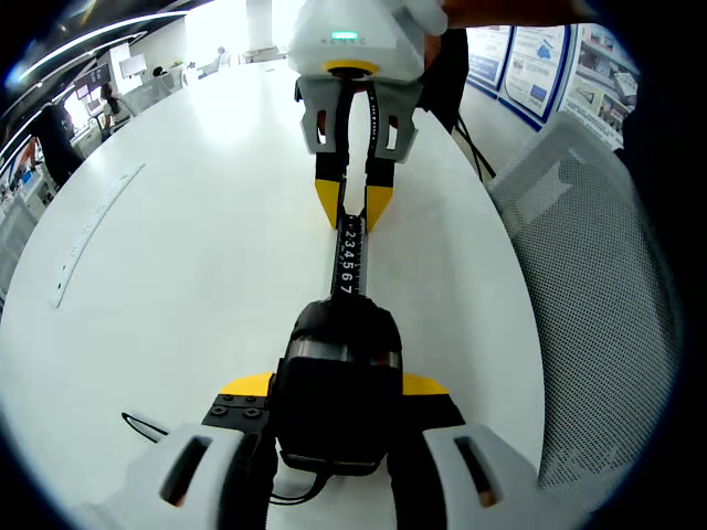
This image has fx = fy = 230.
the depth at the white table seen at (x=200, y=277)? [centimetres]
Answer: 17.1 cm
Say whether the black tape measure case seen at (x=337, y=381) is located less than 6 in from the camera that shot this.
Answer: Yes
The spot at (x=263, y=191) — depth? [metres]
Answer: 0.231 m
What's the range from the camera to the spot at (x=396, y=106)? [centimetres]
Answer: 13.0 cm
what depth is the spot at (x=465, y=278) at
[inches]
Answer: 7.4 in
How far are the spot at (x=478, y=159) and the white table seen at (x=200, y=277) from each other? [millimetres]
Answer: 2330 mm
